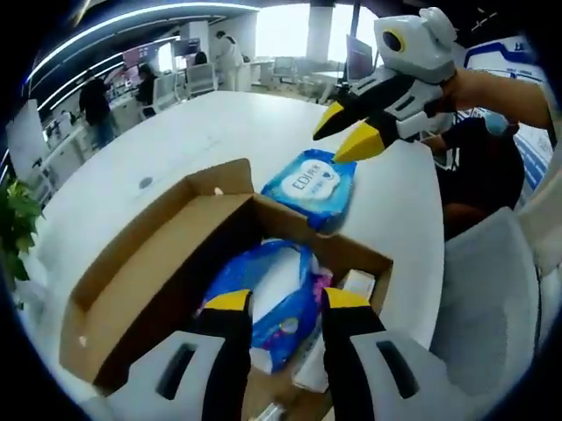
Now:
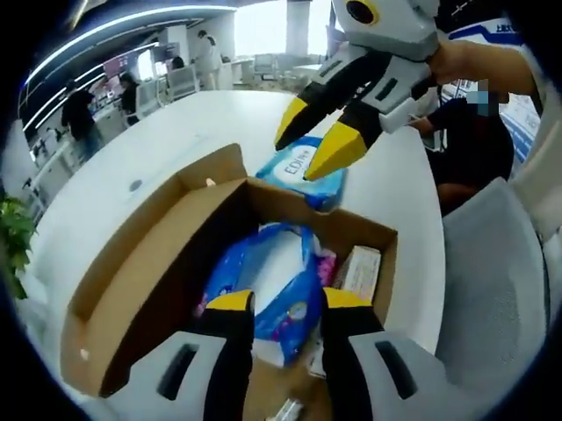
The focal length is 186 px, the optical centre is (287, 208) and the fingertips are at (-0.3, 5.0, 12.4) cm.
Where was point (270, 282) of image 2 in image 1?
[266, 297]
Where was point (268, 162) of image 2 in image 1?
[277, 174]
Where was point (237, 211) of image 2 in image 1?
[242, 224]
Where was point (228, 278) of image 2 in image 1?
[227, 288]
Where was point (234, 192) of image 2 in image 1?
[240, 206]
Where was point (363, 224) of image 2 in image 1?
[361, 250]
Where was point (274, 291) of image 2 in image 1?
[268, 305]
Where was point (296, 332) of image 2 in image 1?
[286, 344]
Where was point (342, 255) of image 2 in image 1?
[337, 277]
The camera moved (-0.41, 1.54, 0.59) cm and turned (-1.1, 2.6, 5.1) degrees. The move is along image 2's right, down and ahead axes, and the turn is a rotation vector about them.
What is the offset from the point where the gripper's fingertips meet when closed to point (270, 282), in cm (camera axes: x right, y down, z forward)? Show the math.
Match in image 1: (266, 297)
Lens distortion: too large to triangulate
Depth by eye ≈ 15.4 cm
Right of the camera ≈ -1.6 cm
Down from the camera ≈ 6.5 cm
From the fingertips = (right, down, depth) − fingertips = (-1.6, 6.5, 15.4) − (-0.3, 5.0, 12.4) = (-1.3, 1.5, 3.0) cm
Would the fingertips close on that exact spot? no
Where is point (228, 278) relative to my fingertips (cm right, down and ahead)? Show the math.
Match in image 1: (227, 288)
Lens distortion: too large to triangulate
Depth by eye ≈ 14.8 cm
Right of the camera ≈ -5.2 cm
Down from the camera ≈ 6.1 cm
From the fingertips = (right, down, depth) − fingertips = (-5.2, 6.1, 14.8) − (-0.3, 5.0, 12.4) = (-4.9, 1.1, 2.4) cm
Would the fingertips close on that exact spot? no
